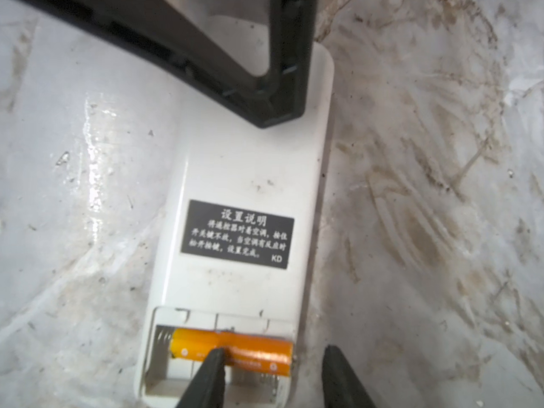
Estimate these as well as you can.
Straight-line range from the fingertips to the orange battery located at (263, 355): 0.004 m.
